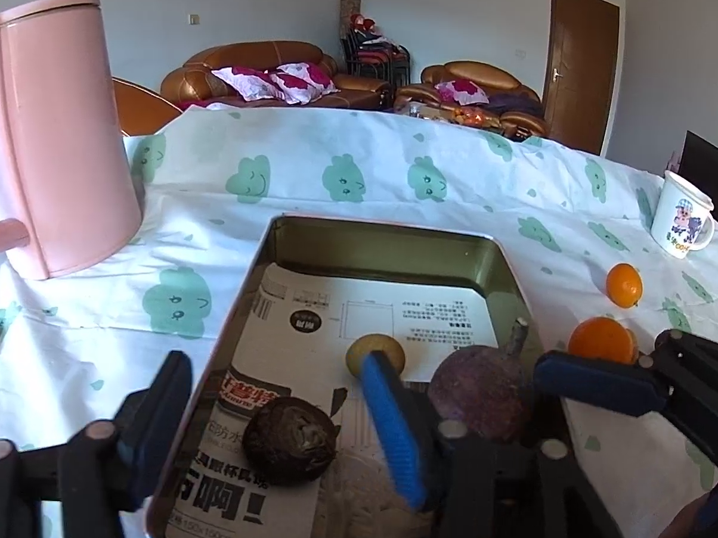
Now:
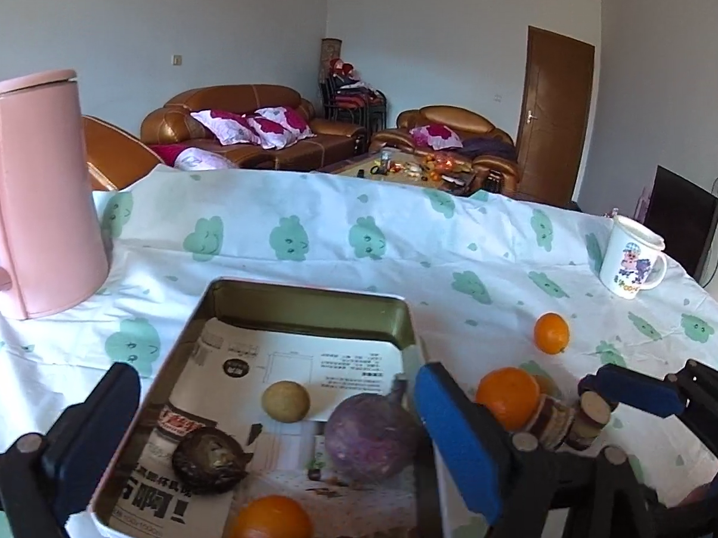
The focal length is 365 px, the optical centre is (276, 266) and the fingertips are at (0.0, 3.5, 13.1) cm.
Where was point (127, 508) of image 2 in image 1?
[187, 511]
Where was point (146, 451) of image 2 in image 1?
[207, 432]
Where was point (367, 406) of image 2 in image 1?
[484, 360]
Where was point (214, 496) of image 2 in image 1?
[299, 486]
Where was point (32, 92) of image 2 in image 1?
[49, 16]
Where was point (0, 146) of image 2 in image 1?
[12, 78]
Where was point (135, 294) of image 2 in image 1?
[175, 241]
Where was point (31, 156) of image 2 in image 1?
[49, 87]
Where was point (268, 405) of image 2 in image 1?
[354, 364]
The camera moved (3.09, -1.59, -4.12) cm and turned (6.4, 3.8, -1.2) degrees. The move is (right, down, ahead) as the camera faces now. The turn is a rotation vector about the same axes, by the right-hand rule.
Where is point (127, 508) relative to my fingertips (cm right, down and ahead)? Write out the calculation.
In image 1: (187, 511)
Lens distortion: too large to triangulate
Depth ≈ 14.0 cm
Right of the camera ≈ -7.3 cm
Down from the camera ≈ 11.9 cm
Offset = (right, down, depth) - fingertips = (-7.3, 11.9, 14.0) - (0.0, 3.5, 13.1) = (-7.3, 8.4, 0.9) cm
Between the fingers? no
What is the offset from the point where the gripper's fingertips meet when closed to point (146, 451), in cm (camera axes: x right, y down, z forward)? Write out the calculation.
In image 1: (207, 432)
Lens distortion: too large to triangulate
Depth ≈ 17.2 cm
Right of the camera ≈ -7.1 cm
Down from the camera ≈ 10.1 cm
Offset = (right, down, depth) - fingertips = (-7.1, 10.1, 17.2) - (0.0, 3.5, 13.1) = (-7.1, 6.6, 4.1) cm
Between the fingers? no
